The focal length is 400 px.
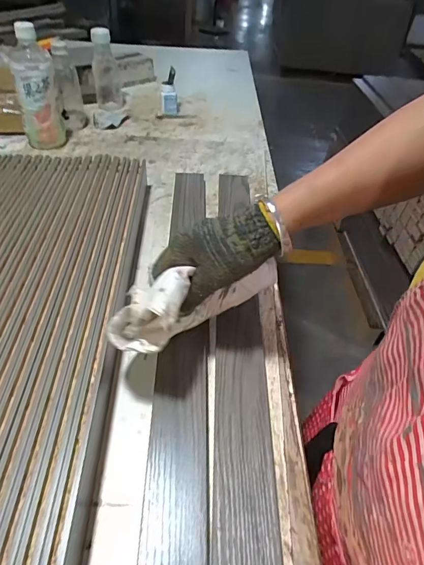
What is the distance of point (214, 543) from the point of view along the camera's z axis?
0.295 meters

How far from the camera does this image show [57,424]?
323 millimetres

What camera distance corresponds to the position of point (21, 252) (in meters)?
0.474

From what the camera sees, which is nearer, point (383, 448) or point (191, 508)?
point (383, 448)

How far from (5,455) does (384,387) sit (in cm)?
27.4

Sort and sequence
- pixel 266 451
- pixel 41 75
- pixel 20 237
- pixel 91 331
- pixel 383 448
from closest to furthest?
pixel 383 448 < pixel 266 451 < pixel 91 331 < pixel 20 237 < pixel 41 75

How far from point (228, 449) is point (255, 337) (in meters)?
0.137

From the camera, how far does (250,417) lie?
1.213 feet

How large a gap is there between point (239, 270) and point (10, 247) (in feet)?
0.953

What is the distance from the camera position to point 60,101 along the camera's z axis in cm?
78.3

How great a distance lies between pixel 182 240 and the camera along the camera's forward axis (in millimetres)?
374

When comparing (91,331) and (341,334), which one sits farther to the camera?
(341,334)

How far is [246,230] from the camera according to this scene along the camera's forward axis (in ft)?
1.184

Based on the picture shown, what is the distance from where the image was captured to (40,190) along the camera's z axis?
571mm

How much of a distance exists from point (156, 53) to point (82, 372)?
1.365 metres

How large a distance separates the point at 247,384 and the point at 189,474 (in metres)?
0.102

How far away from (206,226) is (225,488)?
8.92 inches

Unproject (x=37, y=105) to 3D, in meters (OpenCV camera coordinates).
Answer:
(-0.321, -0.324, 0.733)

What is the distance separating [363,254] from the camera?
1408 mm

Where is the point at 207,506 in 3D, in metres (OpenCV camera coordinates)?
(-0.003, 0.176, 0.313)

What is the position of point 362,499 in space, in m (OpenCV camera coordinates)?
(0.087, 0.126, 0.231)

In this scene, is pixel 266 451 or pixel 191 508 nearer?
pixel 191 508

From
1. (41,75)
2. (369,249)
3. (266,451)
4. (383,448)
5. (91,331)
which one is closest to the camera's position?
(383,448)
